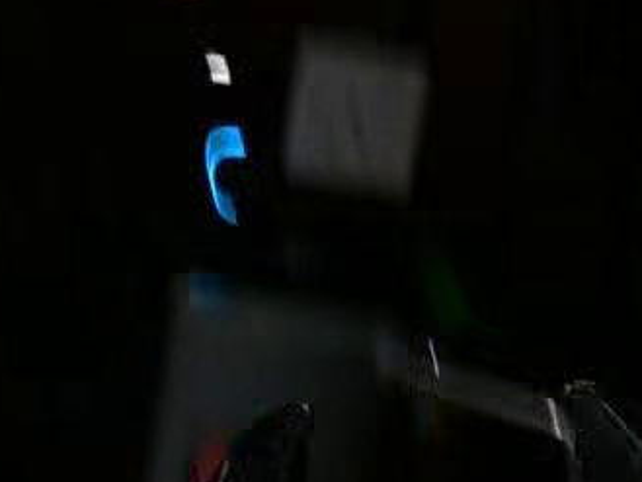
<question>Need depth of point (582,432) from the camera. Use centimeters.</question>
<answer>10.0 centimeters.</answer>
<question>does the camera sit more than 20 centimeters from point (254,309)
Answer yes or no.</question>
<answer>Yes.</answer>
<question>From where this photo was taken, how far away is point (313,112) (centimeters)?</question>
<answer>50.2 centimeters.</answer>
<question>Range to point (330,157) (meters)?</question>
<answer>0.501 meters.</answer>
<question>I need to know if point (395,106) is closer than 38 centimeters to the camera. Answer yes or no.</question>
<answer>No.</answer>
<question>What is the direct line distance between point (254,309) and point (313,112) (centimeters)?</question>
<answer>16.1 centimeters.</answer>
